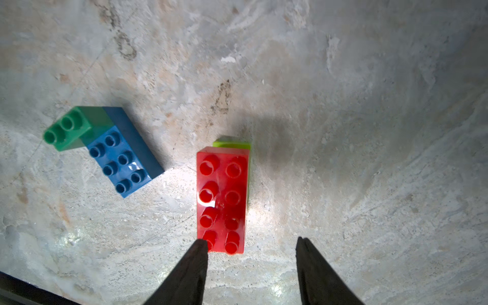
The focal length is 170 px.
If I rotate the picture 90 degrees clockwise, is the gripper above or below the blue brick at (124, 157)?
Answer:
Below.
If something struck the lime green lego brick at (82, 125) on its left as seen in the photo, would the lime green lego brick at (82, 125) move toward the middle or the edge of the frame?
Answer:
The middle.
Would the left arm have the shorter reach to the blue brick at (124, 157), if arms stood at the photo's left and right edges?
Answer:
Yes.
